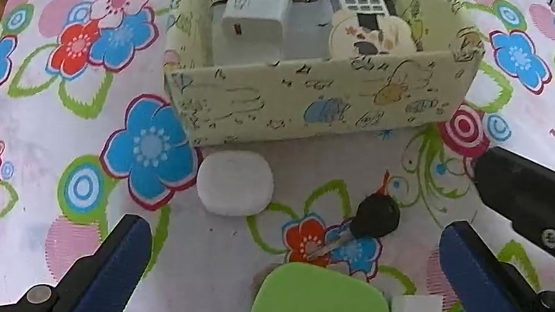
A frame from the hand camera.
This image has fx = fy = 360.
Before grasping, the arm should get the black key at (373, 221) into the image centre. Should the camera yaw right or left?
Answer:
right
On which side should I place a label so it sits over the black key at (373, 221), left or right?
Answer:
right
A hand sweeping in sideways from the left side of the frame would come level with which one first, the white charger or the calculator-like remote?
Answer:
the white charger
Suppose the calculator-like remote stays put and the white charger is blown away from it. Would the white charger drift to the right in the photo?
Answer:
no
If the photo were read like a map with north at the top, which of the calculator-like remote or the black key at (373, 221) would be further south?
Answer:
the black key
